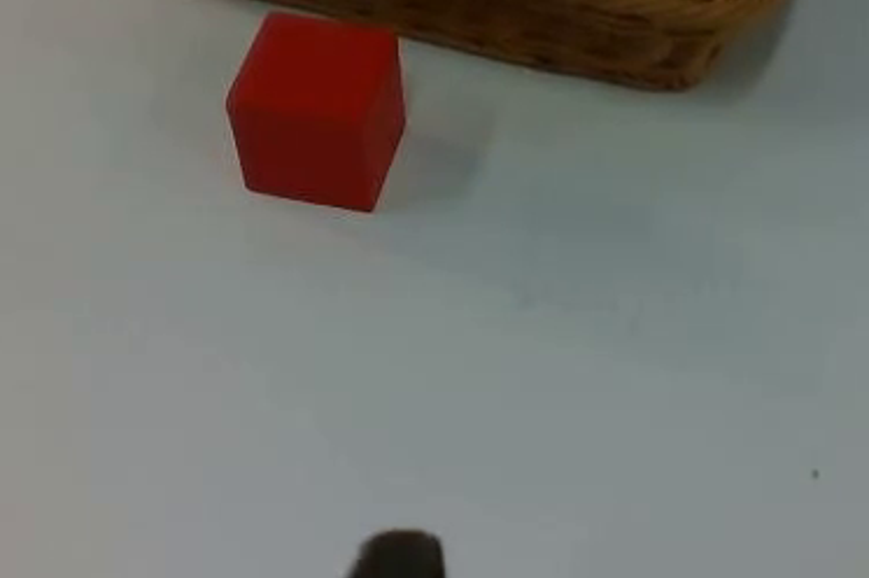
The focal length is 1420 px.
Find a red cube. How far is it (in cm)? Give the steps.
Pixel: (318, 113)
Opposite edges: (300, 198), (332, 21)
Size in pixels = sqrt((332 - 300)**2 + (198 - 21)**2) = 180 px
True size ~ 6.5 cm
Distance = focal length * true size / size in pixels = 1420 * 6.5 / 180 = 51.3 cm
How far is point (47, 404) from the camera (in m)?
0.467
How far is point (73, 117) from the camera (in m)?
0.548
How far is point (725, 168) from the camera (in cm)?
53.4
